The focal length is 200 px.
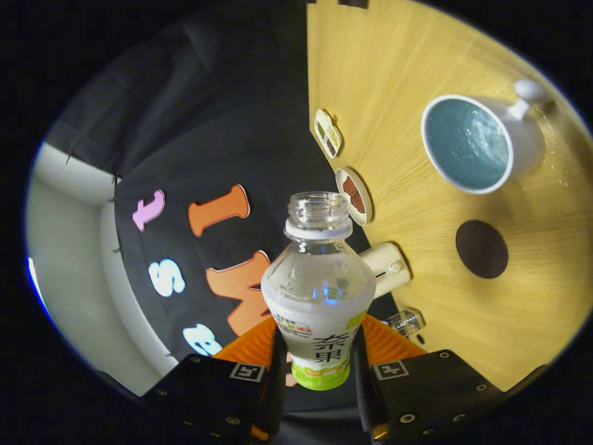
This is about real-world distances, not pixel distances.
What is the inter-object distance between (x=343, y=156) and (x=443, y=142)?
1.468 feet

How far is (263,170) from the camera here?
32.28 inches

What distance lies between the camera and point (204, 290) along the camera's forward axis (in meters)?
0.772

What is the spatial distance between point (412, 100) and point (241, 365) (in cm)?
34.3

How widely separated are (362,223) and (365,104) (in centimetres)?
38.4

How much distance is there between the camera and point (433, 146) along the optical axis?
0.368ft

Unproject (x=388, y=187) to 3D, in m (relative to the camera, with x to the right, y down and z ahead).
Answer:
(0.188, -0.085, 0.381)

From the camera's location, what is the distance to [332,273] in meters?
0.088

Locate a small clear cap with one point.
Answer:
(407, 321)

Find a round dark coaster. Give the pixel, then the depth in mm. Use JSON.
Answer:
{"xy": [481, 248], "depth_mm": 179}

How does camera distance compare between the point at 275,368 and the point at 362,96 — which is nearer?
the point at 275,368

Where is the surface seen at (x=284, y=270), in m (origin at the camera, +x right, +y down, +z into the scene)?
(-0.006, 0.026, 0.093)

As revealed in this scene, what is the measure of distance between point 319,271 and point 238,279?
29.40 inches

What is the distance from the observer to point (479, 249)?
0.186 meters

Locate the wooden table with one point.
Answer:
[407,74]

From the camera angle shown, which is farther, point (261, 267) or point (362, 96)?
point (261, 267)

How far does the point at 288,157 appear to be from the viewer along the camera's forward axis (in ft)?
2.669

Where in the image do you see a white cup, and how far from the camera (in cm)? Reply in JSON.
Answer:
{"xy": [477, 143], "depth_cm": 10.4}

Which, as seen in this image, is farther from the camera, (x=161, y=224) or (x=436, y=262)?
(x=161, y=224)

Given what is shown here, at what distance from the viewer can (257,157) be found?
0.834 meters

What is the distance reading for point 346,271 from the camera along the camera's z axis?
89mm
